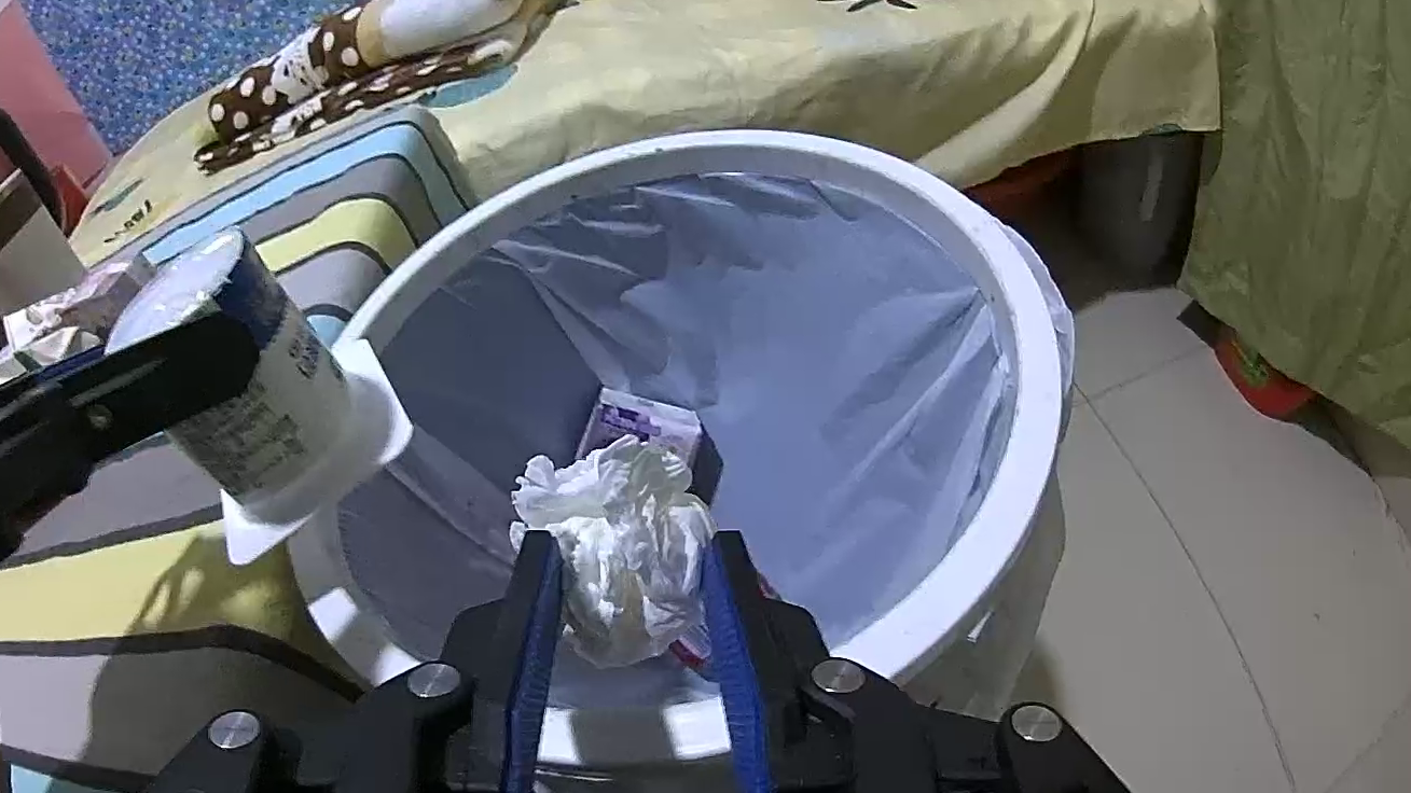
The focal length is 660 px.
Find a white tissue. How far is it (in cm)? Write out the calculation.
Location: (631, 532)
Endpoints: (580, 460), (664, 651)
Span in the image = √((664 - 580)² + (651 - 460)²) = 209 px
Real span ≈ 4.1 cm
Distance from the camera = focal length · real span / span in the image = 660 · 4.1 / 209 = 12.9 cm
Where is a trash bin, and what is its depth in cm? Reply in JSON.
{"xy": [865, 343], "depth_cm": 24.2}
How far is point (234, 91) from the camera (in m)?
0.718
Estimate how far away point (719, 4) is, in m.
0.624
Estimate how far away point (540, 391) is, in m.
0.318
